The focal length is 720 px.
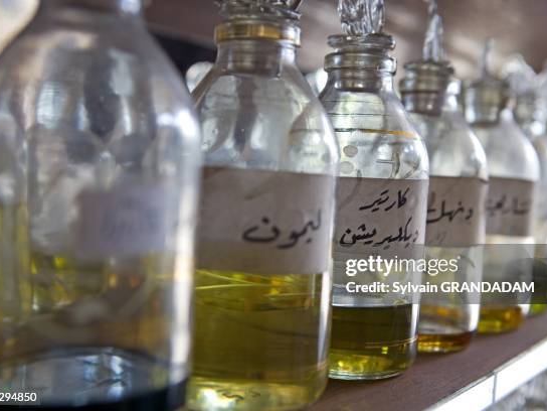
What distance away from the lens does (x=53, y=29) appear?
0.31m

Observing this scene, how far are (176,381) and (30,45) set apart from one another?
160mm

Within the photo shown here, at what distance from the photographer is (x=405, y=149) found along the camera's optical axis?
0.47m

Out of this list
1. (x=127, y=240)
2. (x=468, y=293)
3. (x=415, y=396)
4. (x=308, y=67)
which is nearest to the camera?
(x=127, y=240)

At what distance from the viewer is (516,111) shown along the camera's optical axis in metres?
0.83

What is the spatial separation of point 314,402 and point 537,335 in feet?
1.08

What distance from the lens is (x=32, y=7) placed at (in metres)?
0.81

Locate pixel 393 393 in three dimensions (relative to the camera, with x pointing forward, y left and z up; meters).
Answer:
(0.44, -0.07, -0.11)

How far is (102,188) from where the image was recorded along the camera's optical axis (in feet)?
0.96

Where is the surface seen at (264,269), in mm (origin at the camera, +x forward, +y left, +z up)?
(355, 4, -32)

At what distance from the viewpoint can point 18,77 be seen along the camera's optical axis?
1.02 ft

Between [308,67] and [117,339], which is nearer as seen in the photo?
[117,339]

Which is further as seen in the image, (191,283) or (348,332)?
(348,332)

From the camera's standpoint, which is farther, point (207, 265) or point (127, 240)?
point (207, 265)

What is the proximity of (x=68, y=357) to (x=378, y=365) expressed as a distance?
212mm

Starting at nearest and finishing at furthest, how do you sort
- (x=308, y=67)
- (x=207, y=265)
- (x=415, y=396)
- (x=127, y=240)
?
(x=127, y=240) < (x=207, y=265) < (x=415, y=396) < (x=308, y=67)

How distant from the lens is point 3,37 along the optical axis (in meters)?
0.77

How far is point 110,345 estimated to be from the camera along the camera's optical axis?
1.04ft

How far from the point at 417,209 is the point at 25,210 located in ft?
0.81

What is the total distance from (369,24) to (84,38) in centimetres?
22

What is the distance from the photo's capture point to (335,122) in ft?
1.56

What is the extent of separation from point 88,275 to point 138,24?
0.37ft

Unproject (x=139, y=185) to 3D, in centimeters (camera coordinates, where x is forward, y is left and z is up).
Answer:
(30, 6, 1)
